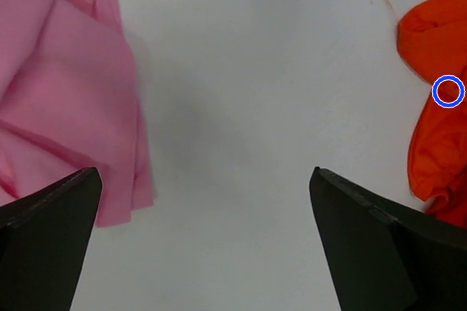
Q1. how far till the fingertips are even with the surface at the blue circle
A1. Something like 18.9 cm.

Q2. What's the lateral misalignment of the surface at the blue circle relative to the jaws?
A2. About 25.8 cm to the right.

